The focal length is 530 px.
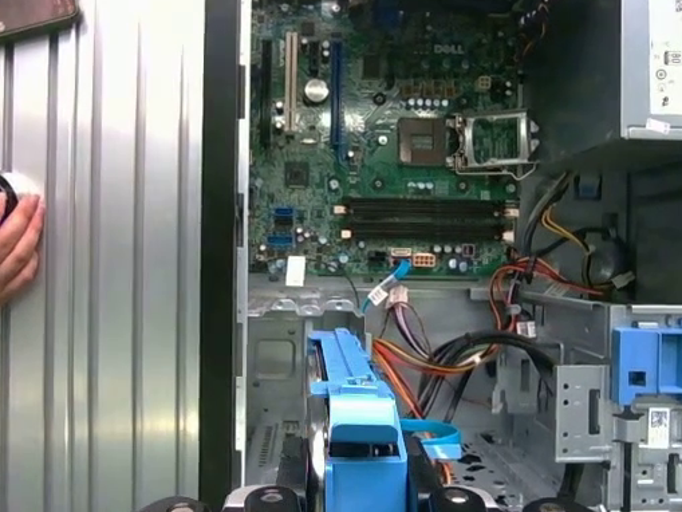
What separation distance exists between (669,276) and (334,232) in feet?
0.884

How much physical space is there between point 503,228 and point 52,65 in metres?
0.425

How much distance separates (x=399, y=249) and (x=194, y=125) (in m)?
0.214

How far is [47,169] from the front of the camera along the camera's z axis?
463 millimetres

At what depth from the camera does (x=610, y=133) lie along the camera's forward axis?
0.347 m

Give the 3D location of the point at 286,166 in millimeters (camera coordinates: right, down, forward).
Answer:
(-48, -77, 458)

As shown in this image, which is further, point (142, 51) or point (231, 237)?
point (142, 51)

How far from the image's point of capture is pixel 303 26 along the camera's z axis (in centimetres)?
45.8

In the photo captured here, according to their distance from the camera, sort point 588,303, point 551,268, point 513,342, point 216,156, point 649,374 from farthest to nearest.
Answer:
1. point 551,268
2. point 513,342
3. point 588,303
4. point 649,374
5. point 216,156

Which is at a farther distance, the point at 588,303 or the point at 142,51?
the point at 142,51

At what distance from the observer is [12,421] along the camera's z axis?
46.1 cm

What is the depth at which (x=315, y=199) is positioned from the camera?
0.461 metres

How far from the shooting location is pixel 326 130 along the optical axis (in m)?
0.462

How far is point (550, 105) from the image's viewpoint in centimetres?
43.1

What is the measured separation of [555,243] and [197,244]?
0.322 metres

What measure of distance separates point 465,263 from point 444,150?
0.100 metres

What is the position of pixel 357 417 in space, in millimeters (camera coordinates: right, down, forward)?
(4, 43, 140)

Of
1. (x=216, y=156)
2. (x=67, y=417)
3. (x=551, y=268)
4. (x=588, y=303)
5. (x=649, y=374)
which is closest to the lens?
(x=216, y=156)

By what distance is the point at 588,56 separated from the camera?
0.371m

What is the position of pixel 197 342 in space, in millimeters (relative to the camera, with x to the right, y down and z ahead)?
(-129, 78, 473)

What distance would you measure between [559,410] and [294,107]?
0.304m

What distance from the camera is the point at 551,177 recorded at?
19.01 inches

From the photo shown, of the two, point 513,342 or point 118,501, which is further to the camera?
point 118,501
